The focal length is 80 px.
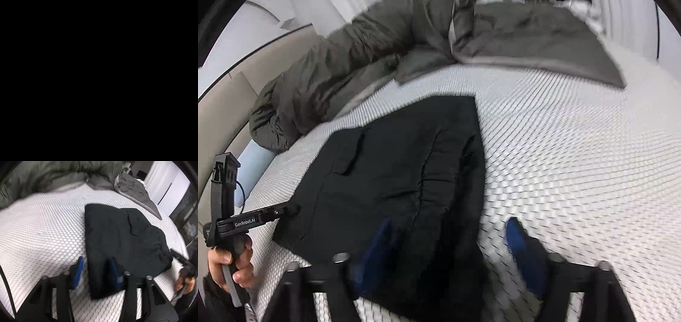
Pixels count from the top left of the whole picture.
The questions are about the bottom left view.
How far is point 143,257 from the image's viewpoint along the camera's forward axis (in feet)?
0.682

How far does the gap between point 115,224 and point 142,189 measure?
943 mm

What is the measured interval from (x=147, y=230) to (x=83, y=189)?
1.539 feet

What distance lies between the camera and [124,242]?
0.205 metres

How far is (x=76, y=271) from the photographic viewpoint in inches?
3.12

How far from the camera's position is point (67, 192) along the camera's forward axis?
1.245 ft

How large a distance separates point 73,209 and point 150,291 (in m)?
0.343

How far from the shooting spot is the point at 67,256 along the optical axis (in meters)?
0.173

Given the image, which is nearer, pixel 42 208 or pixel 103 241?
pixel 103 241

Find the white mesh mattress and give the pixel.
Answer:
[43,235]

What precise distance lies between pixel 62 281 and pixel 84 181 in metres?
0.631

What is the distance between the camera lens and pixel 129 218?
25.7 cm

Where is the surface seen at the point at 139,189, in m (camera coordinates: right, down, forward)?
(0.503, -0.621, 0.648)

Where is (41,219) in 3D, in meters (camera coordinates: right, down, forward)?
(-0.211, -0.084, 0.226)

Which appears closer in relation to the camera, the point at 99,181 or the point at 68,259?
the point at 68,259

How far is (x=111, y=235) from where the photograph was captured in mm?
200

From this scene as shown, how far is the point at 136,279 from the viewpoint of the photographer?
6.5 centimetres

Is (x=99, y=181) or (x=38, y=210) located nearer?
(x=38, y=210)
